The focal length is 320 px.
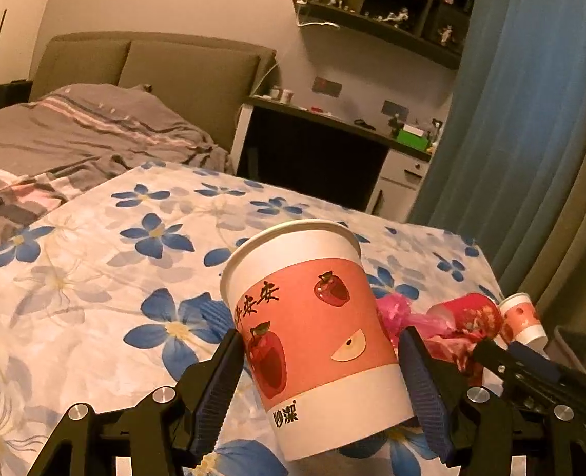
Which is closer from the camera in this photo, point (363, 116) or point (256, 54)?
point (256, 54)

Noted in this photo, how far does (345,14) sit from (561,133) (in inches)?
53.09

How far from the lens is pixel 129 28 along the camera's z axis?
160.5 centimetres

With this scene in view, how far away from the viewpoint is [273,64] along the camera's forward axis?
1.695 metres

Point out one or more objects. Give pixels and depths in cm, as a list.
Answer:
- flowered bedspread (69, 289): 24.5 cm

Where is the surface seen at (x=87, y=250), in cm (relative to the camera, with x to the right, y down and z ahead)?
(-24.0, 1.0, 30.7)

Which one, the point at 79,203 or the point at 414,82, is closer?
the point at 79,203

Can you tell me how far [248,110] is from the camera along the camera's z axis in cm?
135.1

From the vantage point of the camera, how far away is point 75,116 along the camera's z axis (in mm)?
1231

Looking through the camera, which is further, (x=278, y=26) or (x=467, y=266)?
(x=278, y=26)

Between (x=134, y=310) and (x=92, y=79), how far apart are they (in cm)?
204.7

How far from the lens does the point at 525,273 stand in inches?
23.74

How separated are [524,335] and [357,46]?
189.7 centimetres

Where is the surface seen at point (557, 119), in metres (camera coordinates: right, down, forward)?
(0.674, -0.328, 0.551)

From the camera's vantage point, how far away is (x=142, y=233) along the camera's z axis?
37.4 cm

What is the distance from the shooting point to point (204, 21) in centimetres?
160.9

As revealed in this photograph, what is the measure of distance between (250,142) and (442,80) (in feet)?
4.311

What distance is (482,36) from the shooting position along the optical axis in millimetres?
1020
